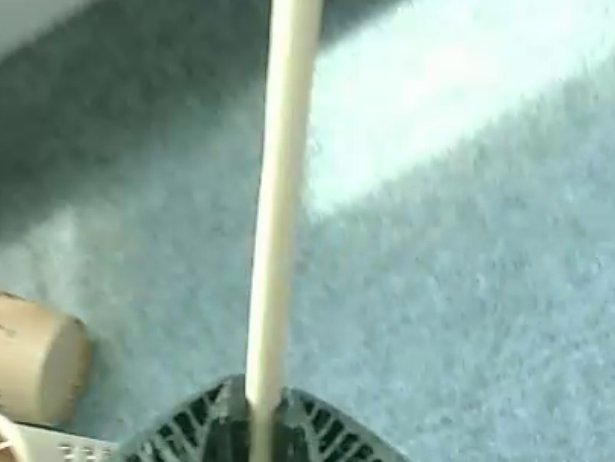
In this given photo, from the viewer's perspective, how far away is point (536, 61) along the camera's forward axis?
0.360 meters

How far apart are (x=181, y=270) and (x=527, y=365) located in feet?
0.592

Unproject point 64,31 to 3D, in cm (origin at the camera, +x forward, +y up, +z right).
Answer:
(41.1, 11.5, -14.1)

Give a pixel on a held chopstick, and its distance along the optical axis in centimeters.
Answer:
[286, 141], 10.9 centimeters

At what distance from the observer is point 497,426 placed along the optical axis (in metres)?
0.311

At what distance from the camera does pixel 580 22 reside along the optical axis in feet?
1.185

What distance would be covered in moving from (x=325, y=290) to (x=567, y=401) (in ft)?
0.412

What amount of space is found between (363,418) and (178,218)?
144 millimetres

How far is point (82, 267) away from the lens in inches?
14.77

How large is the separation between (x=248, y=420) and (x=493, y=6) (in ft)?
1.023

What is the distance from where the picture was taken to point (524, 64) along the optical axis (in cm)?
36.1

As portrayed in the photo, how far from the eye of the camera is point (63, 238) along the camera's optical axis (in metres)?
0.382

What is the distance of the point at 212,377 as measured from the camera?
1.126 feet

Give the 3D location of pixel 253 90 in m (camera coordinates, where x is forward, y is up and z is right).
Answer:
(0.386, 0.077, -0.030)

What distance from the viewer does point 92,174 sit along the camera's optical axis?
389mm
